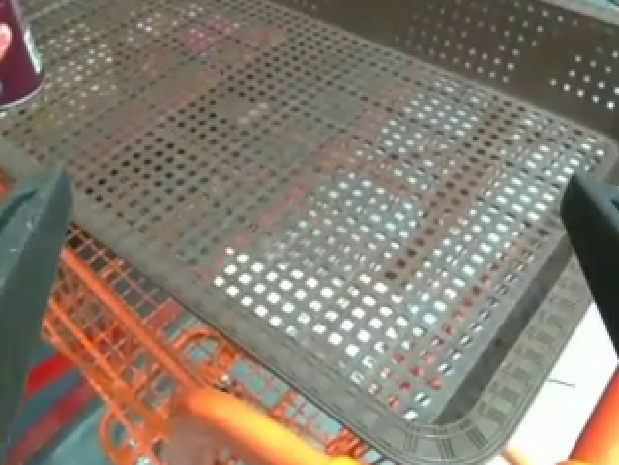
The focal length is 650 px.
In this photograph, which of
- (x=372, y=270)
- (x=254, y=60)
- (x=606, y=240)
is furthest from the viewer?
(x=254, y=60)

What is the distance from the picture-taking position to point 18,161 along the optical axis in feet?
1.090

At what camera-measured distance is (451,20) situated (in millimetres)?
497

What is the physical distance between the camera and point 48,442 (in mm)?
1009

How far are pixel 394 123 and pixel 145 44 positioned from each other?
221 mm

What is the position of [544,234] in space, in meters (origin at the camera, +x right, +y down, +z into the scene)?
(0.144, 0.001, 0.407)

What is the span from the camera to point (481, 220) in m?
0.420

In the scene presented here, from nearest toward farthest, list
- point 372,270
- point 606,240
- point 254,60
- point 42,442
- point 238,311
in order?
point 606,240 → point 238,311 → point 372,270 → point 254,60 → point 42,442

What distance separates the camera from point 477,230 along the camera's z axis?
1.360 ft

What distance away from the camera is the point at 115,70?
20.10 inches

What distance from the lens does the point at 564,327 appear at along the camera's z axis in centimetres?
26.7

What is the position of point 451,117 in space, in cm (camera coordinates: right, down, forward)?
(10.4, -8.4, 48.1)

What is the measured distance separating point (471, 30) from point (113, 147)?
0.279 meters

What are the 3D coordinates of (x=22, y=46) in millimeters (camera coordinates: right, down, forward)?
(-208, -135, 456)

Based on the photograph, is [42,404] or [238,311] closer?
[238,311]

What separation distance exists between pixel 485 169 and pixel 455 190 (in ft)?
0.101

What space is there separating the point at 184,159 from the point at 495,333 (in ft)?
0.768

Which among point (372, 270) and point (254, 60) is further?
point (254, 60)

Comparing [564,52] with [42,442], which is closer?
[564,52]

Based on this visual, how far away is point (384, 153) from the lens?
459 millimetres

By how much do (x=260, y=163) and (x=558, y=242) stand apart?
19.9 cm

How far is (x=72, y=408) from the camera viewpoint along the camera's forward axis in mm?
1023

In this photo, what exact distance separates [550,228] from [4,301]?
0.373 meters
